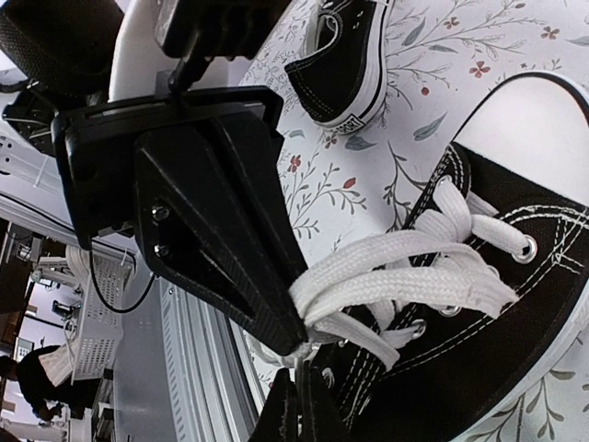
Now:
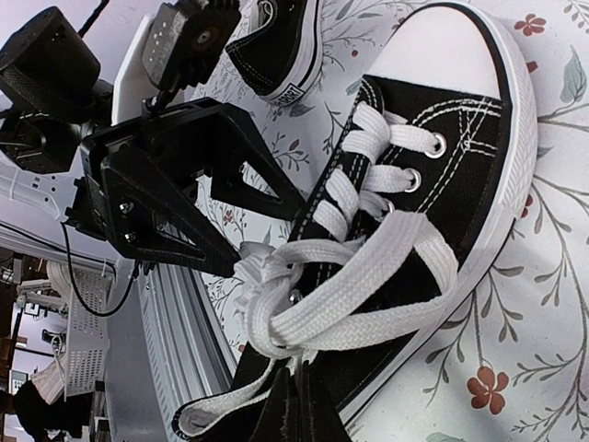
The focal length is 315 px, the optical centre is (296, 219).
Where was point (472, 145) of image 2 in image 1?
[562, 260]
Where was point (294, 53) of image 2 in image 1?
[358, 81]
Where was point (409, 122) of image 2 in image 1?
[501, 214]
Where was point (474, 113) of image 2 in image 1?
[572, 225]
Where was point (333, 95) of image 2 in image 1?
[398, 135]
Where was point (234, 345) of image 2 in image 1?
[264, 380]
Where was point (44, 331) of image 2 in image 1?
[55, 302]
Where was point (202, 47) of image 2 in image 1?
moved
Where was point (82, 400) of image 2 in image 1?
[88, 384]
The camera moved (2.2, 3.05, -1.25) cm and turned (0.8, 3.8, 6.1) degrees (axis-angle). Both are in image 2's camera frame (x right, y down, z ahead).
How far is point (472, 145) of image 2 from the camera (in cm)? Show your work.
In image 1: (562, 260)
Lens distortion: too large to triangulate
Depth: about 9.4 cm
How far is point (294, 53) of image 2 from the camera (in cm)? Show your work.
In image 1: (358, 81)
Lens distortion: too large to triangulate
Depth: about 22.3 cm
